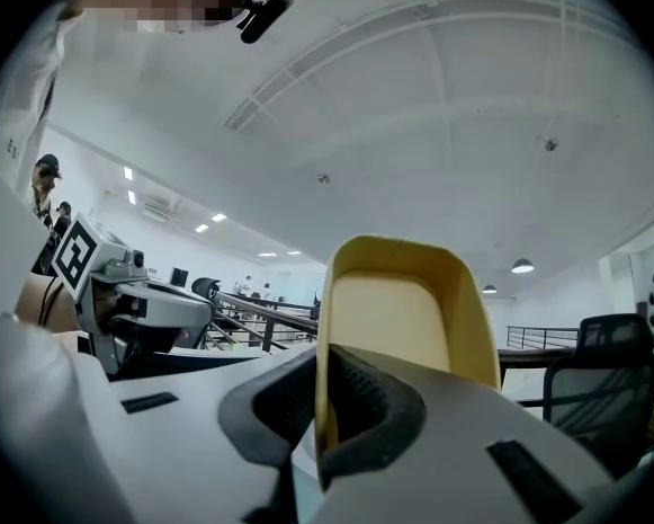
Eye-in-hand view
**Question:** Need depth of pixel x=187, y=162 from the camera. Roughly is fine.
**Answer:** 1.7 m

**Question:** what is distance of pixel x=441, y=234 to the camera
Roughly is fine.
**Answer:** 3.9 m

**Question:** distance camera pixel x=283, y=185
Roughly is fine.
**Answer:** 2.8 m

**Question:** Does pixel x=381, y=223 appear closer to the camera than pixel x=430, y=210 in this picture?
**Answer:** no

